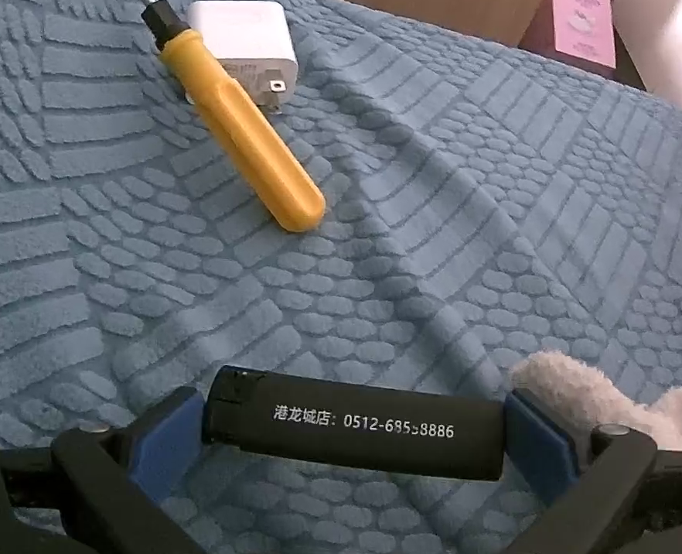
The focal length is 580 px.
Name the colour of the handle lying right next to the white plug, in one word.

Yellow

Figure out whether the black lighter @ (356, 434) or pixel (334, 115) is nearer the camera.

The black lighter @ (356, 434), I think.

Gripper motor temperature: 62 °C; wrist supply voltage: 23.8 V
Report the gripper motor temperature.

The gripper motor temperature is 62 °C.

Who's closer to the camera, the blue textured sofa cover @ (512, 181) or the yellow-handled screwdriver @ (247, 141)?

Pretty sure it's the yellow-handled screwdriver.

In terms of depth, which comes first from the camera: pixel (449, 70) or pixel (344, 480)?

Looks like pixel (344, 480).

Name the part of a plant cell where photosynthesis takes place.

The chloroplast

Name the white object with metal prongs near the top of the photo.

A charger plug

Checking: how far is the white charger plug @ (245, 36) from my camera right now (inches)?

The white charger plug @ (245, 36) sits about 9.7 inches away.

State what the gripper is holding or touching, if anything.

The gripper is holding a black lighter with white printing on it.

